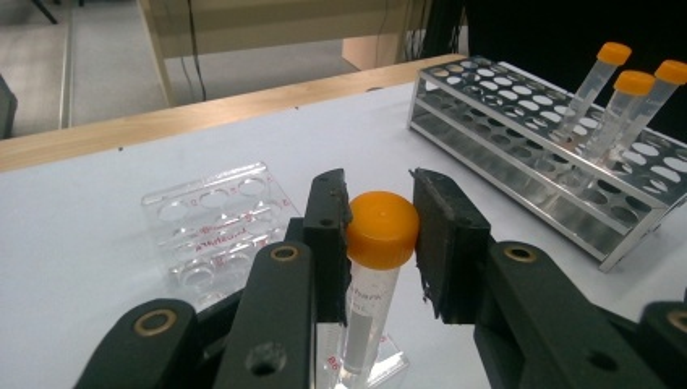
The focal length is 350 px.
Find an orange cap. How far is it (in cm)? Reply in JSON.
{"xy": [383, 229], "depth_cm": 9.7}
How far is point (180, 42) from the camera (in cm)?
134.6
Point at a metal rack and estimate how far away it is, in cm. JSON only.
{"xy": [488, 111], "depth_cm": 31.9}
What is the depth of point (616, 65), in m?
0.292
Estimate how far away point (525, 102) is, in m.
0.328
